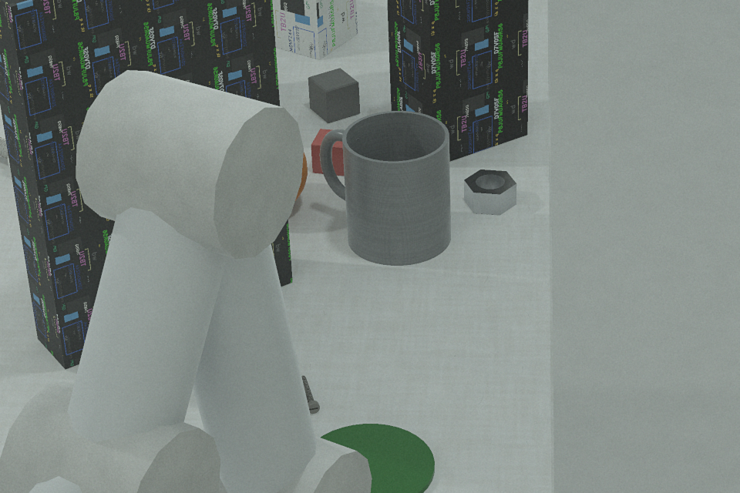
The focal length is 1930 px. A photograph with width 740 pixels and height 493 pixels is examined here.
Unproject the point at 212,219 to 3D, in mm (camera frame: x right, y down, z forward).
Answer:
(-73, -12, 889)

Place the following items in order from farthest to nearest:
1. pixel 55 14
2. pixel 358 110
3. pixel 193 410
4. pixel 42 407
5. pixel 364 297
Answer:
pixel 358 110, pixel 364 297, pixel 193 410, pixel 55 14, pixel 42 407

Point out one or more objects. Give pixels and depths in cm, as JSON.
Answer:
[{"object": "cube", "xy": [334, 95], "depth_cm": 173.4}, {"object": "bolt", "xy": [311, 401], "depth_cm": 138.0}]

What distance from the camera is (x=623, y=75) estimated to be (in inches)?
146.33

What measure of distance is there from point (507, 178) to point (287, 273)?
0.22 meters

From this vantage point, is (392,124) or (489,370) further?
(392,124)

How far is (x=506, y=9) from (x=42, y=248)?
47.4cm

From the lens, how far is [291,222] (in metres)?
1.60

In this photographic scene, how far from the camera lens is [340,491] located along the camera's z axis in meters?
1.07

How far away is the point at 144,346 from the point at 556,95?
2794mm

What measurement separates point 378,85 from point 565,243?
145.6 cm

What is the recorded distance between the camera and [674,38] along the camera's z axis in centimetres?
383.8

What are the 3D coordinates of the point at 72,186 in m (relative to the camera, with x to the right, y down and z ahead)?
(-0.211, -0.042, 1.371)

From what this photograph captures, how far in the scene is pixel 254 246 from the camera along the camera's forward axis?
3.038 feet

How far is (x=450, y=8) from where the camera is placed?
1.60 m

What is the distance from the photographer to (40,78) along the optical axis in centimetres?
131.7

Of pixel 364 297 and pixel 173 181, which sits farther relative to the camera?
pixel 364 297

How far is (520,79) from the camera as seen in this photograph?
1.68m
